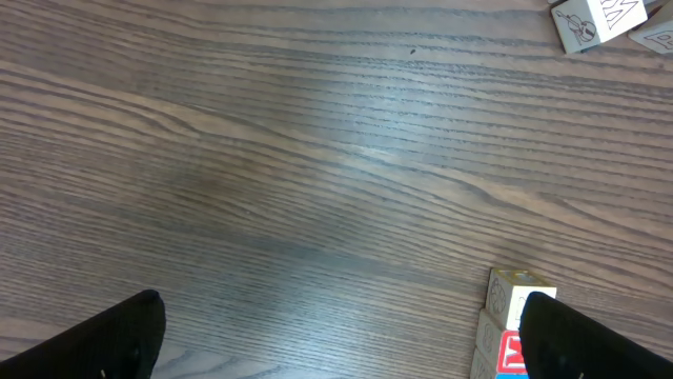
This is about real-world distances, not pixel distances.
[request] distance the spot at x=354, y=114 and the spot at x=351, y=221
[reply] Roughly 2.8 inches in a straight line.
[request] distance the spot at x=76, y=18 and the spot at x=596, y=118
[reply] Roughly 13.2 inches in a straight line.
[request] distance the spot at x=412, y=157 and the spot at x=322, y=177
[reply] Roughly 2.4 inches in a straight line.
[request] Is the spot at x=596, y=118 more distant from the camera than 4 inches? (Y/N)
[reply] Y
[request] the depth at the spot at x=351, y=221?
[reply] 9.0 inches or so.
